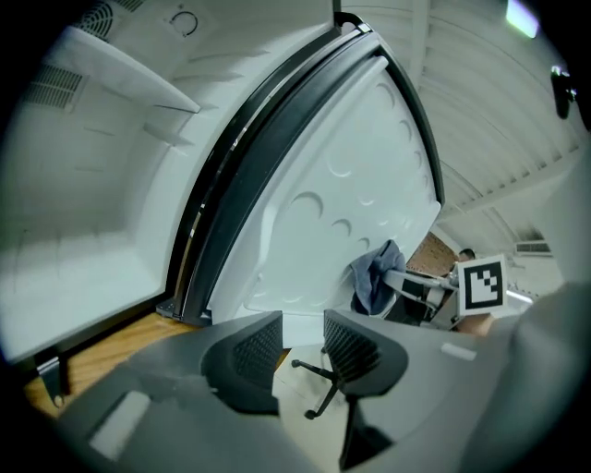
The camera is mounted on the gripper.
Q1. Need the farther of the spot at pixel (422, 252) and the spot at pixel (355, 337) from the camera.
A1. the spot at pixel (422, 252)

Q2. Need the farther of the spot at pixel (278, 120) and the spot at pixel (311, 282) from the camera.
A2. the spot at pixel (311, 282)

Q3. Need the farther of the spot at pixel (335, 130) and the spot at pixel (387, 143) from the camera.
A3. the spot at pixel (387, 143)

